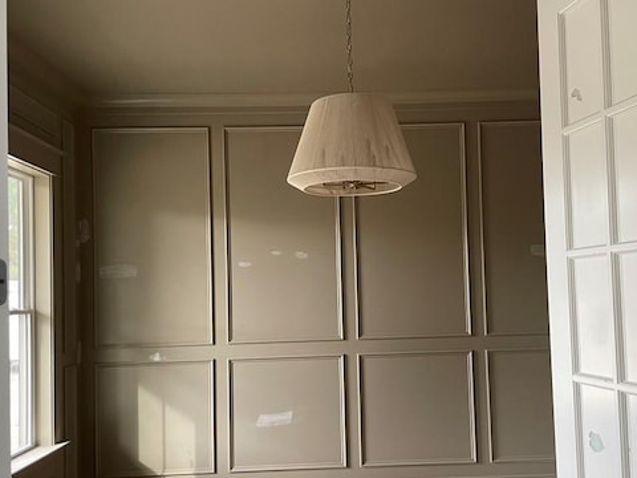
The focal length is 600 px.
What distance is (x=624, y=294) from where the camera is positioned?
1277 millimetres

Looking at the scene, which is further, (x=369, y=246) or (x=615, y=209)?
(x=369, y=246)

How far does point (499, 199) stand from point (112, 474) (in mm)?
3208

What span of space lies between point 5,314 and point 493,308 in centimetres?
349

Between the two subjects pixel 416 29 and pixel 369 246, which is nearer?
pixel 416 29

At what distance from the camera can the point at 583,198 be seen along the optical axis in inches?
56.5

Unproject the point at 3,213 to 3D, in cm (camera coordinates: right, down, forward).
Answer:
(-56, -5, 112)

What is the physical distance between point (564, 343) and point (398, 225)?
8.69 feet

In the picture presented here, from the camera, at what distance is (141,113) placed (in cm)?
421

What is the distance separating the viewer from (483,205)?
13.6 feet

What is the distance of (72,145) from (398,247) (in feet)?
7.42

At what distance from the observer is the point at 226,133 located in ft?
13.8

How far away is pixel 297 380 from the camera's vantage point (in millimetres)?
4069

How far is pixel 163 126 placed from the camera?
4196 millimetres

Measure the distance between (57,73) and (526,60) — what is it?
2.79 metres

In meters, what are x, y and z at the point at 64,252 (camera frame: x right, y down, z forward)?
(-1.61, 0.09, 3.93)

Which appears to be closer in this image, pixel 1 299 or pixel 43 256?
pixel 1 299

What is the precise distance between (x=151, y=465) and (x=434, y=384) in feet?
6.47

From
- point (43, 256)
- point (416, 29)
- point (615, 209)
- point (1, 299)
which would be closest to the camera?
point (1, 299)

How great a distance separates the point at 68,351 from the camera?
12.8 ft

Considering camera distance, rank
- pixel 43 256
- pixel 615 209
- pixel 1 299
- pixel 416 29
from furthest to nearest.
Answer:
pixel 43 256 → pixel 416 29 → pixel 615 209 → pixel 1 299

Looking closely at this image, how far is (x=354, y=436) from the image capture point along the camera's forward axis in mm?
4039

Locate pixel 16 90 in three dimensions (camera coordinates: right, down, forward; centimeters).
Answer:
(-158, -77, 331)
